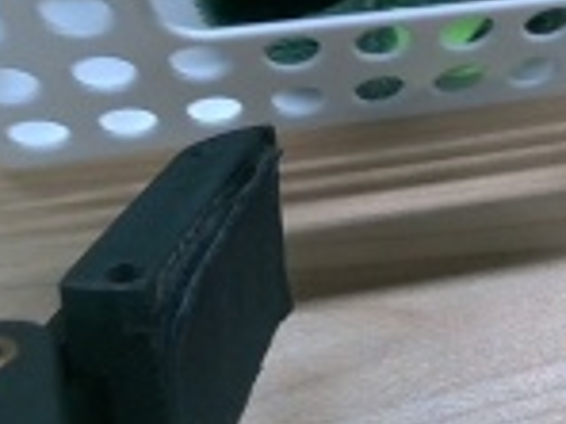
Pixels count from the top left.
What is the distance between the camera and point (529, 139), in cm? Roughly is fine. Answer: 16
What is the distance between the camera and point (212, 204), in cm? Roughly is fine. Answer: 8
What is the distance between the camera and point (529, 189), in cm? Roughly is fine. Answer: 15
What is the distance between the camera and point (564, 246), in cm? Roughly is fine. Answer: 15
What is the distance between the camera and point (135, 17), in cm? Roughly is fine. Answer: 12
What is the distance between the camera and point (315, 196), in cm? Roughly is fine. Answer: 16
